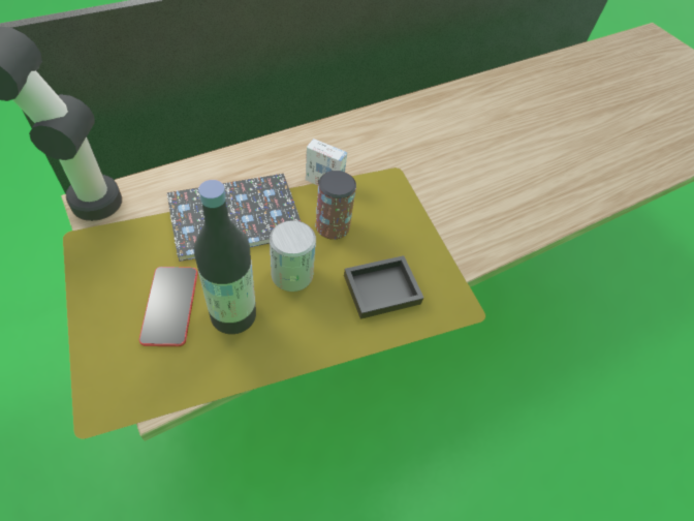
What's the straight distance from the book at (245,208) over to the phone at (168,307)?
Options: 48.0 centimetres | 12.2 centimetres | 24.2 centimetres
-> 24.2 centimetres
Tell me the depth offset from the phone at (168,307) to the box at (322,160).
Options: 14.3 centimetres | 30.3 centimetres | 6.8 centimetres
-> 14.3 centimetres
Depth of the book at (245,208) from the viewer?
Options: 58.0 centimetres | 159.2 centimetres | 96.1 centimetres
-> 96.1 centimetres
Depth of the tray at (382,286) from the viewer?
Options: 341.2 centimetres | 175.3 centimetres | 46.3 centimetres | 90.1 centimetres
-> 90.1 centimetres
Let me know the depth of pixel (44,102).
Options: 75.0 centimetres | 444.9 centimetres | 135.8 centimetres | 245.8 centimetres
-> 75.0 centimetres
